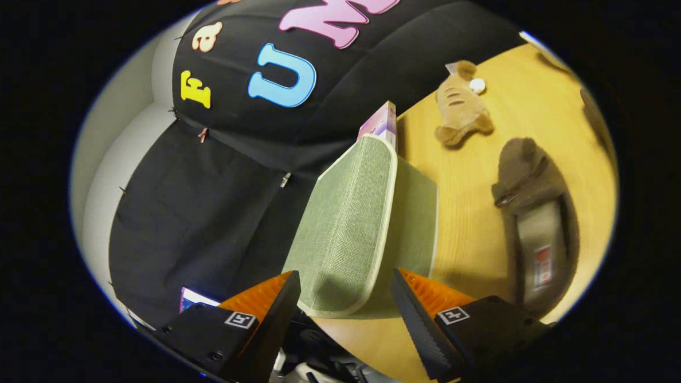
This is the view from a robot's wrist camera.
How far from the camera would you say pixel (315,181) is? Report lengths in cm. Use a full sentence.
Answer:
Looking through the camera, pixel (315,181) is about 122.5 cm away.
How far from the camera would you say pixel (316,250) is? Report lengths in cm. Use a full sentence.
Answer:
Looking through the camera, pixel (316,250) is about 22.0 cm away.
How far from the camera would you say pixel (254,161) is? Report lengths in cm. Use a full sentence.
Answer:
Looking through the camera, pixel (254,161) is about 112.4 cm away.
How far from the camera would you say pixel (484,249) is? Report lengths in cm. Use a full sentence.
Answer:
Looking through the camera, pixel (484,249) is about 18.3 cm away.
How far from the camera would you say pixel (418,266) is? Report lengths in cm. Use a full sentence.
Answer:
Looking through the camera, pixel (418,266) is about 23.1 cm away.
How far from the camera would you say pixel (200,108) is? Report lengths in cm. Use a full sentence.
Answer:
Looking through the camera, pixel (200,108) is about 82.0 cm away.
